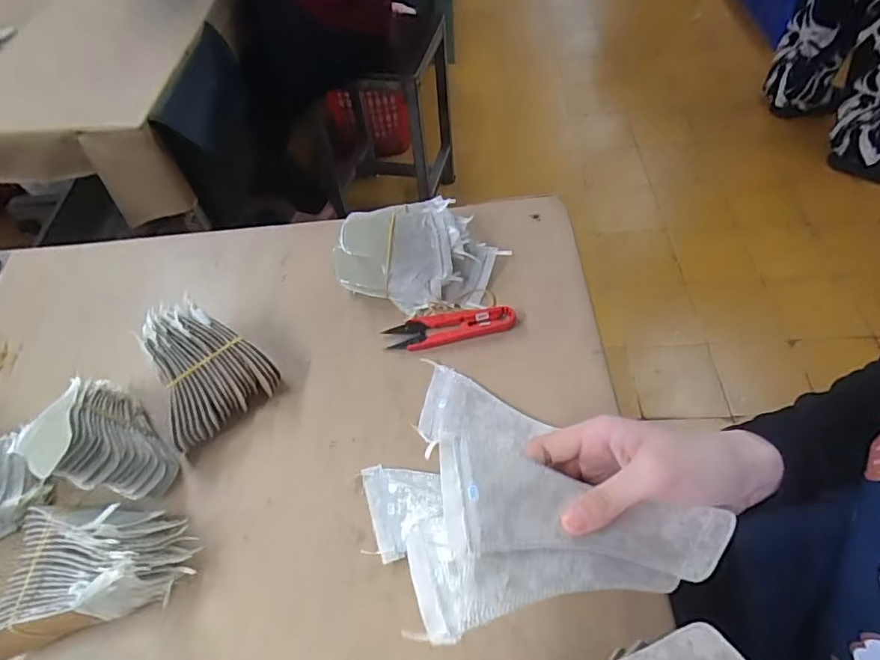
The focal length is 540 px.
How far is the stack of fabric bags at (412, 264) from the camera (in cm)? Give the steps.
Edges: (336, 274), (512, 252)
Actual size ~ 16.3 cm
Apparent size = sqrt((512 - 336)**2 + (274 - 252)**2) = 177 px
Depth = focal length * actual size / apparent size = 540 * 16.3 / 177 = 49.7 cm
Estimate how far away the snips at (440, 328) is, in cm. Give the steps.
Edges: (386, 347), (517, 318)
Actual size ~ 11.9 cm
Apparent size = sqrt((517 - 386)**2 + (347 - 318)**2) = 134 px
Depth = focal length * actual size / apparent size = 540 * 11.9 / 134 = 48.0 cm
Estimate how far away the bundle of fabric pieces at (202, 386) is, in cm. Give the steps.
Edges: (151, 309), (230, 421)
Actual size ~ 11.4 cm
Apparent size = sqrt((230 - 151)**2 + (421 - 309)**2) = 137 px
Depth = focal length * actual size / apparent size = 540 * 11.4 / 137 = 44.9 cm
